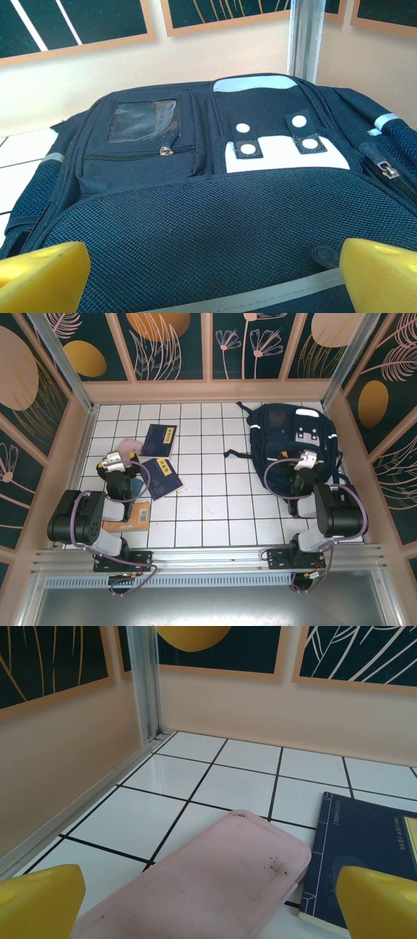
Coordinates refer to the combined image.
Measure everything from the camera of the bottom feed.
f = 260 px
Is the gripper going to be short of the navy booklet at (365, 854) even after moving 5.3 cm in the direction it points?
[A] Yes
[B] No
[A]
How far forward must the end effector still travel before its fingertips draw level with the pink flat case at (215, 880)?
[A] 25.7 cm
[B] 3.8 cm
[C] 13.5 cm
[D] 7.1 cm
[D]
Need to know: does aligning with the navy booklet at (365, 854) require a leftward move of the jaws?
[A] Yes
[B] No
[B]
